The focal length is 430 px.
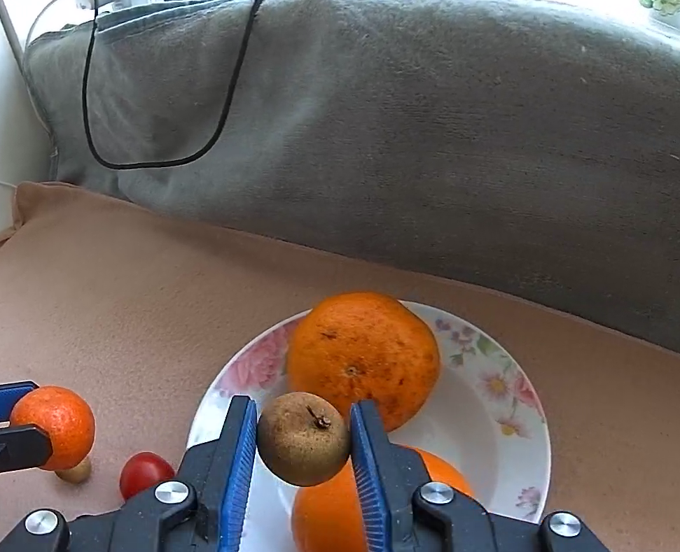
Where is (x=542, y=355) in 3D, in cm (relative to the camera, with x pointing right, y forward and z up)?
(12.3, 23.8, -4.6)

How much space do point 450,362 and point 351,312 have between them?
7.3 centimetres

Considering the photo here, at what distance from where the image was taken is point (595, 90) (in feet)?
0.504

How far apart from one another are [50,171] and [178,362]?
0.332 m

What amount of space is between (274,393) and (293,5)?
218 millimetres

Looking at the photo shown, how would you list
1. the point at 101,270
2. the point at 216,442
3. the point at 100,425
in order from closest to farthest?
the point at 216,442 < the point at 100,425 < the point at 101,270

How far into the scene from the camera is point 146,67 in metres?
0.254

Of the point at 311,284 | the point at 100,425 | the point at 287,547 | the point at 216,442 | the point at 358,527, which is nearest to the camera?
the point at 216,442

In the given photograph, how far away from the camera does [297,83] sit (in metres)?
0.225

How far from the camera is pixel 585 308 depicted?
240mm

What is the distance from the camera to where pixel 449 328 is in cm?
23.8

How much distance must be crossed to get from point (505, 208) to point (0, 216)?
1.747 feet

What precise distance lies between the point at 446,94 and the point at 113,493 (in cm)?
28.2

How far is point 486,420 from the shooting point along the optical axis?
20.7 cm

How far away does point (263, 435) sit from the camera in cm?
11.1

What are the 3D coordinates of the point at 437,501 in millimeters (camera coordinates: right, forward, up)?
(20, 75, -44)

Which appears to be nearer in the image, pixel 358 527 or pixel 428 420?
pixel 358 527

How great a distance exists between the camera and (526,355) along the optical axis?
23.9 cm

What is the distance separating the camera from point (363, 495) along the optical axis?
0.093 m

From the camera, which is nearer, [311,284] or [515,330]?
[515,330]

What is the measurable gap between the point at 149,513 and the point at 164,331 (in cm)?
24.3

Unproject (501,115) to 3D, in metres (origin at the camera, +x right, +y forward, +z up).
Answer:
(0.077, 0.183, 0.075)
